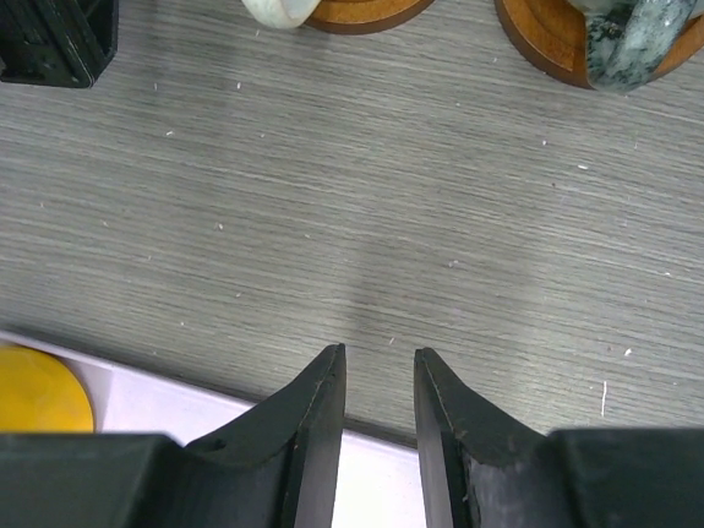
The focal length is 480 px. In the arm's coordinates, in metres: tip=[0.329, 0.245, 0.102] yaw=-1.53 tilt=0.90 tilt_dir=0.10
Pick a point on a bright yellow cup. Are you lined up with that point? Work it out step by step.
Bright yellow cup: pixel (44, 398)
Going straight down, the gripper lands at: (394, 341)
Offset right in the image ≈ -0.159 m
Offset up in the image ≈ -0.026 m
Image right, in the arm's axes = (cos(yaw), sin(yaw)) = (cos(-1.53), sin(-1.53)) = (0.041, -0.999)
Image up, in the arm's axes = (-sin(yaw), cos(yaw)) = (0.999, 0.041)
Move = offset right × image right + offset up × image up = -0.159 × (0.041, -0.999) + (-0.026) × (0.999, 0.041) = (-0.032, 0.158) m
Target = tip + move = (0.329, 0.245) + (-0.032, 0.158) = (0.297, 0.403) m
Length of the move = √((-0.032)² + 0.158²) = 0.161 m
Lined up (within 0.02 m)? 0.161 ≥ 0.02, so no
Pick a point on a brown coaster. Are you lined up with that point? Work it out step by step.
Brown coaster: pixel (545, 30)
Going straight down, the gripper lands at: (394, 341)
Offset right in the image ≈ 0.070 m
Offset up in the image ≈ 0.140 m
Image right, in the arm's axes = (cos(yaw), sin(yaw)) = (cos(-1.53), sin(-1.53)) = (0.041, -0.999)
Image up, in the arm's axes = (-sin(yaw), cos(yaw)) = (0.999, 0.041)
Move = offset right × image right + offset up × image up = 0.070 × (0.041, -0.999) + 0.140 × (0.999, 0.041) = (0.143, -0.064) m
Target = tip + move = (0.329, 0.245) + (0.143, -0.064) = (0.472, 0.181) m
Length of the move = √(0.143² + (-0.064)²) = 0.157 m
Lined up (within 0.02 m)? 0.157 ≥ 0.02, so no
